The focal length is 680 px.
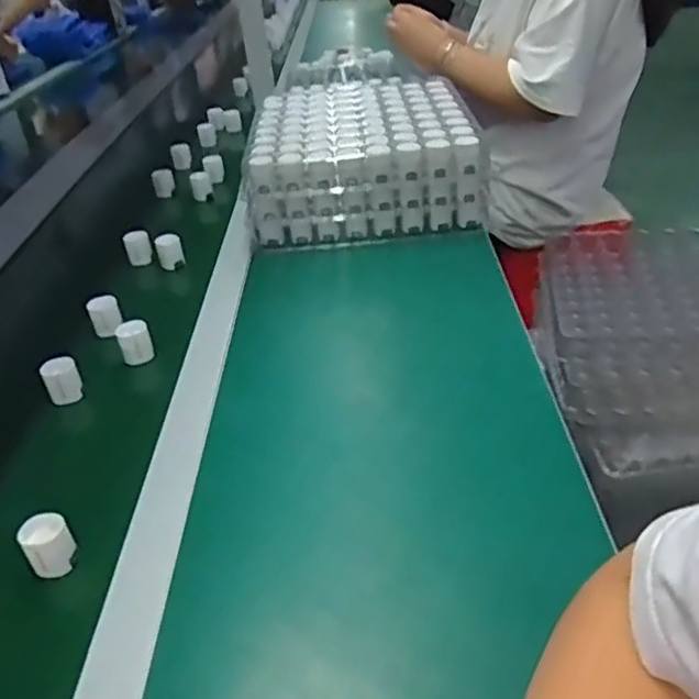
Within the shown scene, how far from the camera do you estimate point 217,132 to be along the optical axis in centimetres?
134.5

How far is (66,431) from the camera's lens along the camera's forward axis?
2.214ft

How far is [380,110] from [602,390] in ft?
1.59

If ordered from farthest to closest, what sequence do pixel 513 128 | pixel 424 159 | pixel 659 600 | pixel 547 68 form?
pixel 513 128 → pixel 547 68 → pixel 424 159 → pixel 659 600

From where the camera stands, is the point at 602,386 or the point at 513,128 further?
the point at 513,128

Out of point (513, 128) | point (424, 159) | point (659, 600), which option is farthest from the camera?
point (513, 128)

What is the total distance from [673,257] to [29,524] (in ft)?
3.11

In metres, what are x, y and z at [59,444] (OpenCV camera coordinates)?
(-0.283, 0.093, 0.668)

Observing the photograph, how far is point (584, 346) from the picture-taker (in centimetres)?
93.3

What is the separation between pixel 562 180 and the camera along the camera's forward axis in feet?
4.30

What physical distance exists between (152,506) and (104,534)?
5.60 inches

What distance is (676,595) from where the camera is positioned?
0.919 feet

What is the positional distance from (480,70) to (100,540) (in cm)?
102.9

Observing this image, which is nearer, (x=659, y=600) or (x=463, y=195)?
(x=659, y=600)

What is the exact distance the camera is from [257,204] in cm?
84.8

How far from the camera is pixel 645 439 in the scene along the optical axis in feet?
3.02

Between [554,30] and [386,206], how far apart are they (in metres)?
0.47

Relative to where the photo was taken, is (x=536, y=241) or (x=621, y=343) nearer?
(x=621, y=343)

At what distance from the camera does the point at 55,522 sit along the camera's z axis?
1.601ft

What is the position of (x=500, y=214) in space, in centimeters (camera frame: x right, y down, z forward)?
(29.4, -26.2, 133.3)

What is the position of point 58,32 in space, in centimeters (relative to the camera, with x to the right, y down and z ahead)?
(-94.6, -103.2, 222.8)

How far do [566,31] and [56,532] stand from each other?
101.1 cm

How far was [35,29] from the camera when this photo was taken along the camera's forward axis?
7.104ft
